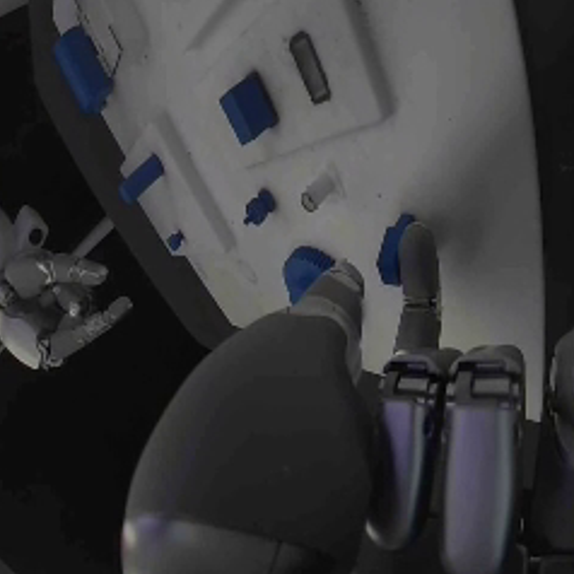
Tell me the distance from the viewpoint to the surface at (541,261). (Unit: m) About 0.103 m.
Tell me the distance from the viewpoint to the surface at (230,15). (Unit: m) About 0.143 m.
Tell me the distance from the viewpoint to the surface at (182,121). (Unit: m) About 0.229 m.
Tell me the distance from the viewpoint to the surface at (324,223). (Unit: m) About 0.186 m.
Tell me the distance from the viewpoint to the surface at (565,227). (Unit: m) About 0.094 m.
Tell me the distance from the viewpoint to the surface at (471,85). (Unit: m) About 0.090 m.
